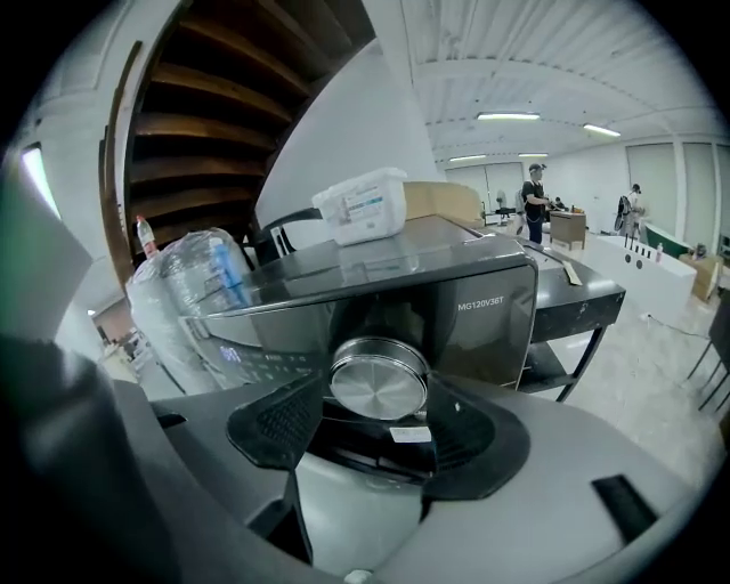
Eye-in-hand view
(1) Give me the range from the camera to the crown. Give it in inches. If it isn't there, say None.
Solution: None
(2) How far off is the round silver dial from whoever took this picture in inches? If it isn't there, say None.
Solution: Approximately 3.6 inches.
